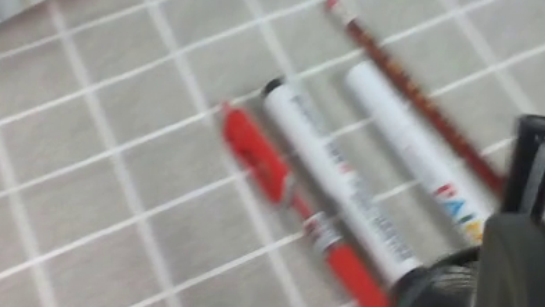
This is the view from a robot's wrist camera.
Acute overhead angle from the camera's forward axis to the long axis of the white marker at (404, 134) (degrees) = 29
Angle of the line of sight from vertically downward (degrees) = 30
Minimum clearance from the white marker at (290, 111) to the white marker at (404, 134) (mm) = 26
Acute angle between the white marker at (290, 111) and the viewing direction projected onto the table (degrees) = 29
